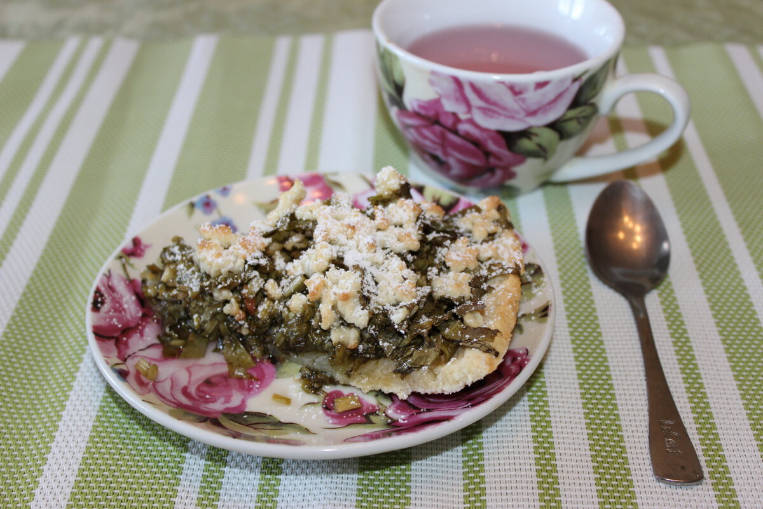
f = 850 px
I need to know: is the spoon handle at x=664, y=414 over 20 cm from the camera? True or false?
True.
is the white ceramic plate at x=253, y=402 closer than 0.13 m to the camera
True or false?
False.
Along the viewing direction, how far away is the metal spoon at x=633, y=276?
Its depth is about 36.2 cm.
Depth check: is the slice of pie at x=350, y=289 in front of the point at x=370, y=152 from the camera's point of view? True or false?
True.
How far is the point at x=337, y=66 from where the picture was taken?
52.3 cm from the camera.
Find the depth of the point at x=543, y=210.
Somewhere near 40.8 cm.
